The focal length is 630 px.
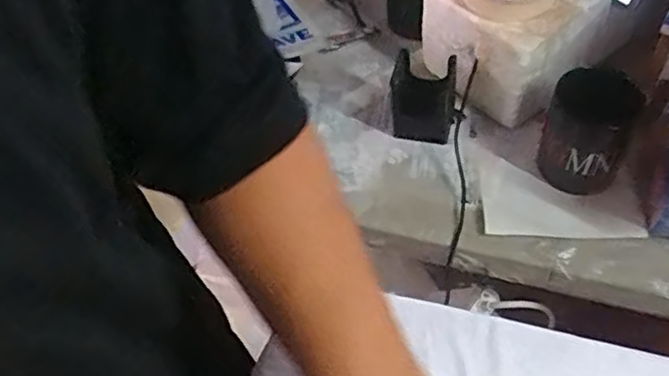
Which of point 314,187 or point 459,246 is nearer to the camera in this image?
point 314,187

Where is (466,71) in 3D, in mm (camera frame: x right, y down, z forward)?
(142, -125, 666)

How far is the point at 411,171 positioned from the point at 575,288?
0.645 ft

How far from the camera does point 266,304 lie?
35.9cm

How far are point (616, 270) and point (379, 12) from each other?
0.43 metres

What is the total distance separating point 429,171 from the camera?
2.090 ft

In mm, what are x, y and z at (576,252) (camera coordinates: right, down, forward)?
(223, 59, 563)

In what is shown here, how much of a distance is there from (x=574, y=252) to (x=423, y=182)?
0.528ft

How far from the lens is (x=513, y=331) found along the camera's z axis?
39.1cm

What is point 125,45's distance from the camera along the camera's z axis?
1.19 metres

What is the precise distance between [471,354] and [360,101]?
399 millimetres

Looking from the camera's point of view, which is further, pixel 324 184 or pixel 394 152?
pixel 394 152

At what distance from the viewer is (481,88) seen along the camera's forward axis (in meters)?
0.66

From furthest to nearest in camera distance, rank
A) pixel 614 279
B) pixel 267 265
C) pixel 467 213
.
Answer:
pixel 467 213 > pixel 614 279 > pixel 267 265

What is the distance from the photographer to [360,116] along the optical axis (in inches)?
27.81

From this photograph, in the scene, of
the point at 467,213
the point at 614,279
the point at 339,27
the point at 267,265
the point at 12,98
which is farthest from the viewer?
the point at 12,98

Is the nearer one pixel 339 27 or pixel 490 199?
pixel 490 199

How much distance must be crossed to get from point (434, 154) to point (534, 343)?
0.957 ft

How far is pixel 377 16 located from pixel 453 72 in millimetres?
177

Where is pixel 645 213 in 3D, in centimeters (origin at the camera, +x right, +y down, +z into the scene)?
(28.7, 2.4, 55.9)

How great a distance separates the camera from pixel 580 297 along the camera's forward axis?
22.58 inches

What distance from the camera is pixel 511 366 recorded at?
1.239ft

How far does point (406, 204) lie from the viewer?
615 millimetres
